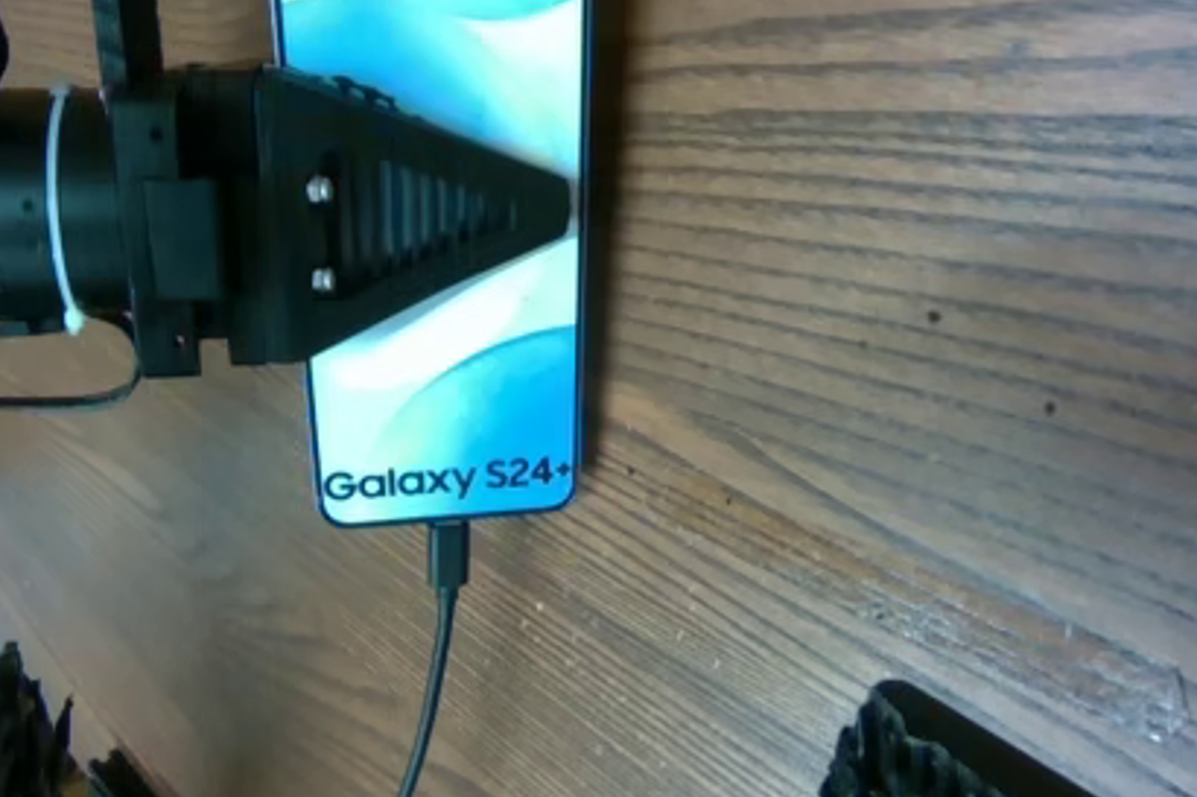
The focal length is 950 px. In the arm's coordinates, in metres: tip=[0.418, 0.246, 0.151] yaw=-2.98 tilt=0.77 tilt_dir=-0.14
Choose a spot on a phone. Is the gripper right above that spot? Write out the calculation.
Phone: pixel (427, 7)
Going straight down, the gripper lands at: (964, 425)
Gap right in the picture ≈ -0.117 m
Gap up in the picture ≈ 0.092 m
Picture right, in the arm's axes = (cos(yaw), sin(yaw)) = (cos(-2.98), sin(-2.98)) = (-0.987, -0.161)
Picture up, in the arm's axes = (-sin(yaw), cos(yaw)) = (0.161, -0.987)
Move = gap right × picture right + gap up × picture up = -0.117 × (-0.987, -0.161) + 0.092 × (0.161, -0.987) = (0.130, -0.072) m
Target = tip + move = (0.418, 0.246) + (0.130, -0.072) = (0.548, 0.174) m
Distance to move = √(0.130² + (-0.072)²) = 0.149 m
Lined up (within 0.02 m)? 0.149 ≥ 0.02, so no
